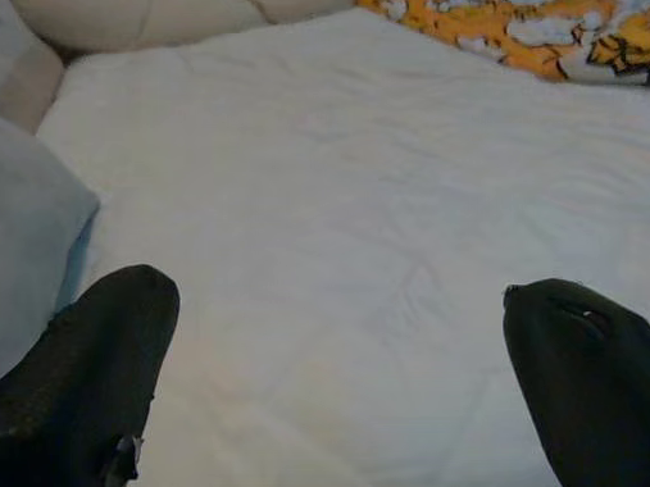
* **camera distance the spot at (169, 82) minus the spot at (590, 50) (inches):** 5.8
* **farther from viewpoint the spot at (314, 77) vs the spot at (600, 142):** spot at (314, 77)
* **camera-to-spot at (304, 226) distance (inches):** 20.3
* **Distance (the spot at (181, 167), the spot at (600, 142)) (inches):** 19.5
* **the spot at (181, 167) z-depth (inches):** 25.1
